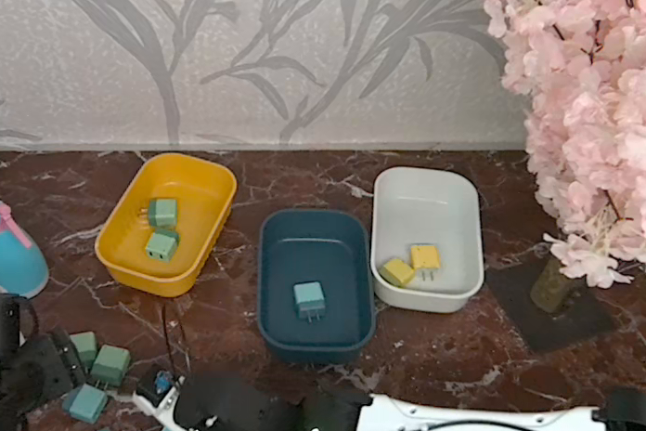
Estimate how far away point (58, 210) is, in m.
1.155
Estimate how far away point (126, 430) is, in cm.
90.2
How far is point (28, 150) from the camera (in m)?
1.240
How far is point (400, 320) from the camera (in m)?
1.009
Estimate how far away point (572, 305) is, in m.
0.990
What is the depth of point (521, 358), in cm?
97.3
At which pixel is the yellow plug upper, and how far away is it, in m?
(426, 259), 1.051 m
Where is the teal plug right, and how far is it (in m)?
(309, 299), 0.999 m
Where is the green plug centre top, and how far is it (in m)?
(161, 245), 1.064 m
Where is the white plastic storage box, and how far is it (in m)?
(410, 208), 1.095 m
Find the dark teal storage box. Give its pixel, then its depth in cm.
(316, 278), 102.0 cm
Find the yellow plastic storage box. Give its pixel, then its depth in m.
(157, 238), 1.080 m
